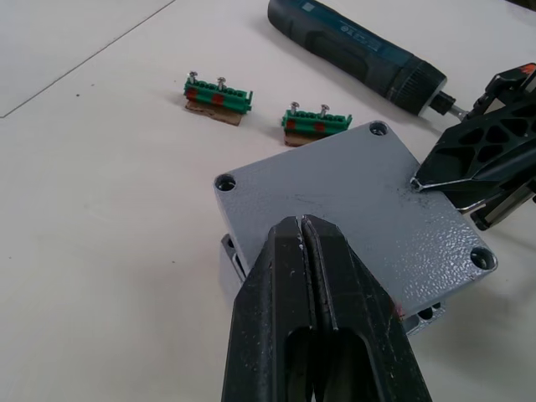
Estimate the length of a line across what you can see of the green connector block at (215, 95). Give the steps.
Real size ~ 4.7 cm
Opposite edges: (184, 89), (250, 103)
Size in pixels = sqrt((250 - 184)**2 + (103 - 89)**2) = 67 px
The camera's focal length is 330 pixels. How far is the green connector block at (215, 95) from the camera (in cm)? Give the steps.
Distance = focal length * real size / size in pixels = 330 * 4.7 / 67 = 23.1 cm
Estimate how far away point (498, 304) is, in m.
0.192
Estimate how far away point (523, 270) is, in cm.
20.9
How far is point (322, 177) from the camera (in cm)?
12.4
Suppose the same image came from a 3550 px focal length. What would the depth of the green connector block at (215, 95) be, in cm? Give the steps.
Distance = focal length * real size / size in pixels = 3550 * 4.7 / 67 = 249.0 cm
